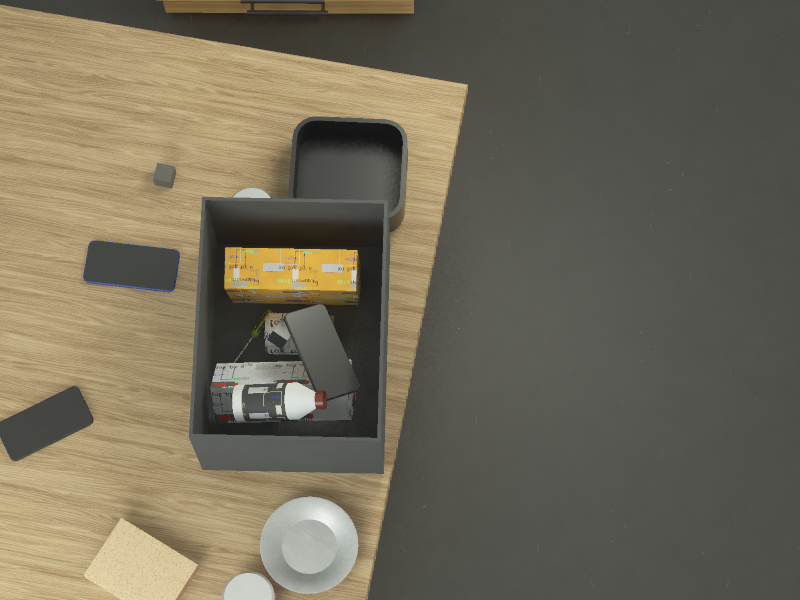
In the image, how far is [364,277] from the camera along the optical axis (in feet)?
12.50

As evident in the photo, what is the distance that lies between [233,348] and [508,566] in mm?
813

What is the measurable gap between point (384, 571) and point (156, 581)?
73.8 cm

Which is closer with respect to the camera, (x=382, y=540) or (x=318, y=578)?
(x=318, y=578)

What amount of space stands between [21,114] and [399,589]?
1.15m

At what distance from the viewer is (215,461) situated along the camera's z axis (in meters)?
3.65

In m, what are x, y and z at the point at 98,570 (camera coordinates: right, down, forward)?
(-0.488, 0.438, 3.637)

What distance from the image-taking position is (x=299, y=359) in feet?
12.36

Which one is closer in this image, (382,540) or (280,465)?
(280,465)

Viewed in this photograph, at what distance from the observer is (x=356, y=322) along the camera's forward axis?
3.79 meters

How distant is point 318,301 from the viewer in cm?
376.1

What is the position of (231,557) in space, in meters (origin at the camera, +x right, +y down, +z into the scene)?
(-0.275, 0.421, 3.669)

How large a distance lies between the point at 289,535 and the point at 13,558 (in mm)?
453

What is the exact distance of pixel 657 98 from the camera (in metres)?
4.55

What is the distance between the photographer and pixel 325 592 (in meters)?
3.65

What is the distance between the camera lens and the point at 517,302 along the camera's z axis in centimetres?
442.7

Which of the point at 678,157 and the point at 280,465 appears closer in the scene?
the point at 280,465
